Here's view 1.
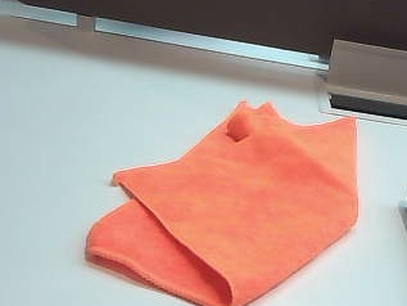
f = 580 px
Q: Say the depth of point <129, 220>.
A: About 15.6 in.
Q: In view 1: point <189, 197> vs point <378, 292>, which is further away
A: Point <189, 197>.
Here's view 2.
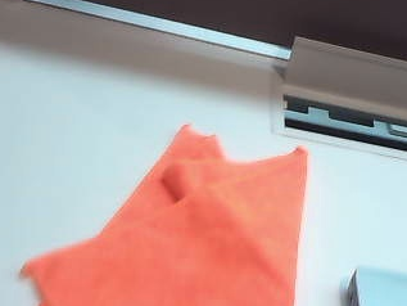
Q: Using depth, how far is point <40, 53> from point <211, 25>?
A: About 7.4 in.
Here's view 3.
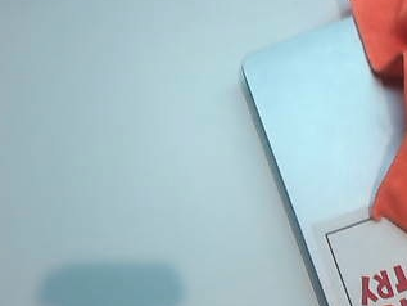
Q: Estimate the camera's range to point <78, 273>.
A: About 16.6 in.
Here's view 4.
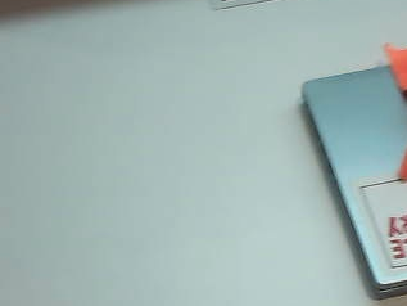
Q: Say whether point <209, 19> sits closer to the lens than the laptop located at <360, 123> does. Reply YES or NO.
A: NO.
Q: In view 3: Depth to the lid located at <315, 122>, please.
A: About 15.5 in.
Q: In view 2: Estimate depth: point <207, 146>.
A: About 20.7 in.
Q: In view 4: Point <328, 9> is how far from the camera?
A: About 25.7 in.
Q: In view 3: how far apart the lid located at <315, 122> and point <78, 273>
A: About 7.8 in.
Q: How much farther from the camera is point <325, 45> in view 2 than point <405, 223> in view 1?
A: 7.8 in.
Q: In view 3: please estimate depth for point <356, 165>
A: About 14.9 in.
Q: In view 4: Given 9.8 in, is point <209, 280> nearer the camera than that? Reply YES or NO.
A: NO.
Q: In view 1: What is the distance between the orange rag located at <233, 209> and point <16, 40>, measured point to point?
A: About 16.2 in.
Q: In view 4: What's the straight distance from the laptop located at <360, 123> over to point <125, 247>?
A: About 8.6 in.
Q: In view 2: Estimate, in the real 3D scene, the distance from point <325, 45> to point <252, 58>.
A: About 3.8 in.
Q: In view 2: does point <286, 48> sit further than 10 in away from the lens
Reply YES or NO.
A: YES.
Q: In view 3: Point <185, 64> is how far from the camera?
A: About 17.7 in.
